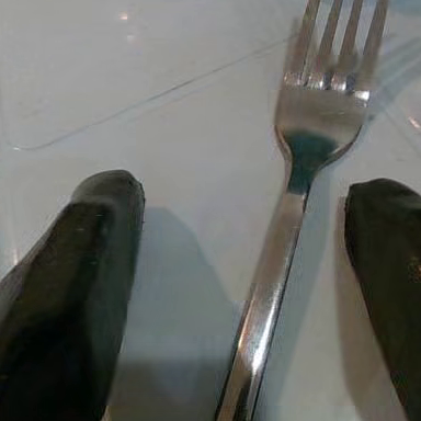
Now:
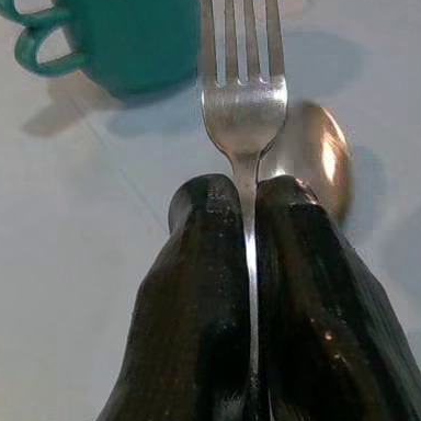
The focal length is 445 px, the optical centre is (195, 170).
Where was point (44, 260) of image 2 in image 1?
[229, 164]
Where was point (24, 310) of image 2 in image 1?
[208, 237]
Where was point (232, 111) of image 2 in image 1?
moved
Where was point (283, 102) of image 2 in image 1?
moved
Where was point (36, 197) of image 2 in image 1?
[202, 67]
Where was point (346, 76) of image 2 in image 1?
out of view
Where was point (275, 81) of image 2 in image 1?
moved
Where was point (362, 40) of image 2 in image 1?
out of view
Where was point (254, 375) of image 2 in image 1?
on the gripper
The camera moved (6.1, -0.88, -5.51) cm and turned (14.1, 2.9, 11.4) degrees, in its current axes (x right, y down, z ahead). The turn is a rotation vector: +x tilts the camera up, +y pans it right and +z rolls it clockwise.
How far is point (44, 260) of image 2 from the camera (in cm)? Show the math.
Match in image 1: (229, 164)
Lens distortion: small
Without the rotation = (229, 164) rotated by (-14.1, -2.9, -11.4) degrees = (216, 270)
Parallax in x = 216 − 44 = 172 px
Pixels from centre = 216 − 195 = 21 px
Depth = (focal length × move right − pixels from centre × move ahead) ÷ parallax = (445 × 6.1 − 21 × (-5.51)) ÷ 172 = (2714.5 − (-115.71)) ÷ 172 = 2830.21 ÷ 172 = 16.5 cm
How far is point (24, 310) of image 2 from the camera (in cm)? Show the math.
Match in image 1: (208, 237)
Lens distortion: small
Without the rotation = (208, 237) rotated by (-14.1, -2.9, -11.4) degrees = (211, 353)
Parallax in x = 211 − 24 = 187 px
Pixels from centre = 211 − 195 = 16 px
Depth = (focal length × move right − pixels from centre × move ahead) ÷ parallax = (445 × 6.1 − 16 × (-5.51)) ÷ 187 = (2714.5 − (-88.16)) ÷ 187 = 2802.66 ÷ 187 = 15.0 cm
